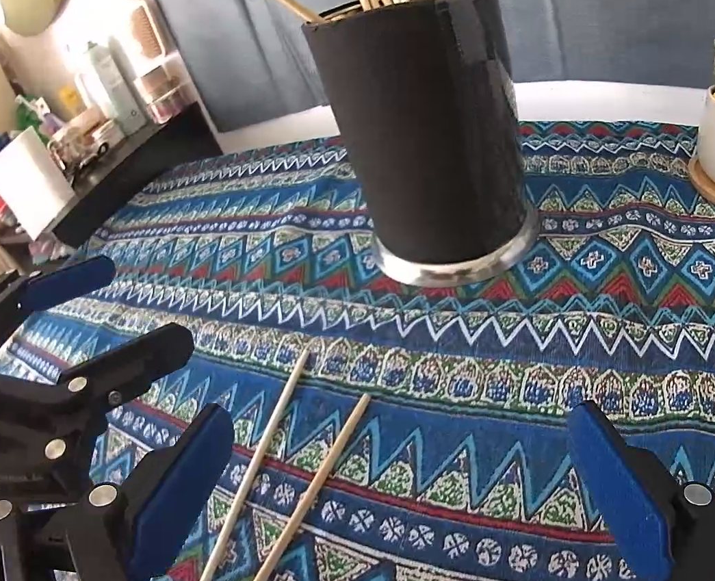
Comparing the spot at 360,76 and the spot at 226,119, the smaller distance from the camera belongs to the spot at 360,76.
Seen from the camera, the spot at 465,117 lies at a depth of 18.8 centimeters.
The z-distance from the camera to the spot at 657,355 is 16.9 centimeters.
